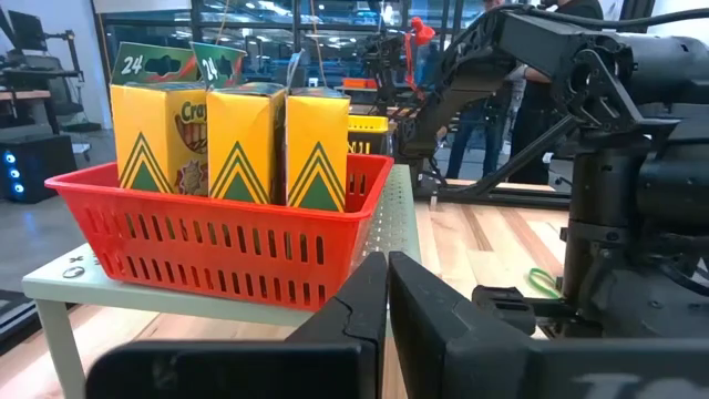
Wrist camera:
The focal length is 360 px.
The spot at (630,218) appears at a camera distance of 21.3 cm.
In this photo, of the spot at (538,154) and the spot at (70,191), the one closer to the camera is the spot at (70,191).
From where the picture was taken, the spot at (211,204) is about 15.0 cm away.
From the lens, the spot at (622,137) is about 21.6 cm away.
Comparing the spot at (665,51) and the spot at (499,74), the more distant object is the spot at (499,74).
